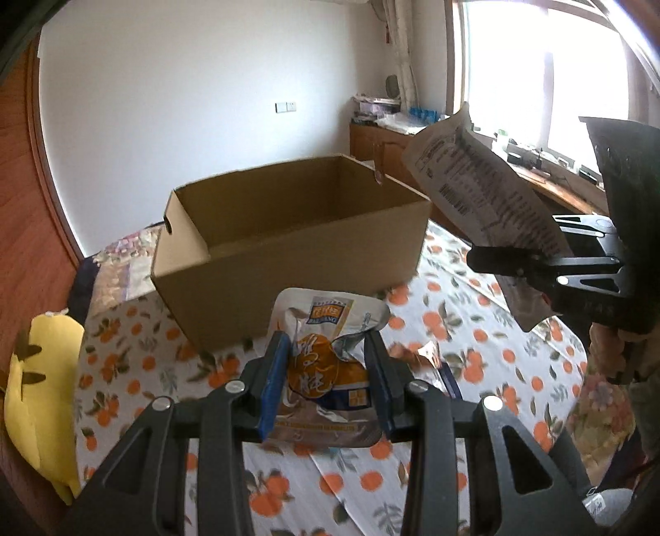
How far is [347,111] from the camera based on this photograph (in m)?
1.88

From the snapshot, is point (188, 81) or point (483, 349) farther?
point (188, 81)

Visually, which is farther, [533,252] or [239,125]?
[239,125]

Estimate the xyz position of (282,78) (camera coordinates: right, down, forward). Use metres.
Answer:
(-0.345, -1.475, 1.482)

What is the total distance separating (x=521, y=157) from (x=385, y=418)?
171.9cm

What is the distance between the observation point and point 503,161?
0.361 feet

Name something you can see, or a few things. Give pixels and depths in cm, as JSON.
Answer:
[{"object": "open cardboard box", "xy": [288, 248], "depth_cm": 21.7}, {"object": "orange-and-silver foil pouch", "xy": [327, 363], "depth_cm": 10.8}]

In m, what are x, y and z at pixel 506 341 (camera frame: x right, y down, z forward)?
(0.227, 0.086, 0.257)

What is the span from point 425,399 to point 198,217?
1.359 feet

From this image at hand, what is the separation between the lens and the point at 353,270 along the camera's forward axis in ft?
0.91

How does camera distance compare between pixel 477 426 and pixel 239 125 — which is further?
pixel 239 125

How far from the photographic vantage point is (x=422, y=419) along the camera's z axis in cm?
6.3

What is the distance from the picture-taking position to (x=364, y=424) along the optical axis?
0.09 m

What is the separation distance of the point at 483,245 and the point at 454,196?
0.04 meters

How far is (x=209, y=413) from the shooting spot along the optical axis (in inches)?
2.49

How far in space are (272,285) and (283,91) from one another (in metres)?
1.94

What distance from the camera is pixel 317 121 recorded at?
183.0cm

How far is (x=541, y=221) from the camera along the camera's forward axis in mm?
110
